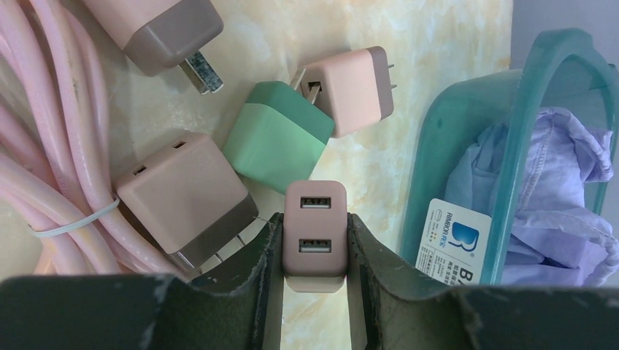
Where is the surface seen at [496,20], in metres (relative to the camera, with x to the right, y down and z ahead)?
(0.169, -0.145, 0.291)

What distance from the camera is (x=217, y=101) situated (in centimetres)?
14.8

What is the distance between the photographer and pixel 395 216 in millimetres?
249

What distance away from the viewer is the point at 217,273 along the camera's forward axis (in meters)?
0.075

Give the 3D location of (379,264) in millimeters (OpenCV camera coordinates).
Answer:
(17, 24, 83)

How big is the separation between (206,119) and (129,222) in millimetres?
55

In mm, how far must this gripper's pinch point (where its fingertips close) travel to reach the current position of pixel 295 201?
25

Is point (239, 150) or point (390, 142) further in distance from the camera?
point (390, 142)

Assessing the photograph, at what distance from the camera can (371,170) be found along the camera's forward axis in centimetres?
22.3

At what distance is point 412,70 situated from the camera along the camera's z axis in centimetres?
23.0

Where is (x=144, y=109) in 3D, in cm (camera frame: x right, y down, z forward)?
(-7.1, -2.7, 13.0)

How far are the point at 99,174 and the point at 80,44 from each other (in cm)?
4.3

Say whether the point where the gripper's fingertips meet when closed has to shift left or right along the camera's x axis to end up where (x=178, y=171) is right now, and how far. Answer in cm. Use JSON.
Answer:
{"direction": "left", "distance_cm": 5.1}

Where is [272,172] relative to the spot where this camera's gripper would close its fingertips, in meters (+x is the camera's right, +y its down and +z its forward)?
(-0.019, -0.021, -0.005)

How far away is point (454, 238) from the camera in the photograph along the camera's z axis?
20.7cm

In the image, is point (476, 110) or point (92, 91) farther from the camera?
point (476, 110)

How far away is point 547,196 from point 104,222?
0.961 ft

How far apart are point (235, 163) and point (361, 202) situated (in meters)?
0.113

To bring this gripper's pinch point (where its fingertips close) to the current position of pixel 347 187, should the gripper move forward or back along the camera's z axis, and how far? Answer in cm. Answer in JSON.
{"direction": "forward", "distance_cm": 6.2}

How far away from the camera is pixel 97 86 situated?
105 mm

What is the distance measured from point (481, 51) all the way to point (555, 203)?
0.146 m

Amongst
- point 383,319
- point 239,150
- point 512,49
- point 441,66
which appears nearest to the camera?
point 383,319

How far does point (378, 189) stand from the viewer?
0.231 m

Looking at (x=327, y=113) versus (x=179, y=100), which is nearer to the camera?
(x=179, y=100)

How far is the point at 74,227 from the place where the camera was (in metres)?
0.104

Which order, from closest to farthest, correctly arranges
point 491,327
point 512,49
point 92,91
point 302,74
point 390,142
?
point 491,327, point 92,91, point 302,74, point 390,142, point 512,49

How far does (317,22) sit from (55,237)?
0.154 meters
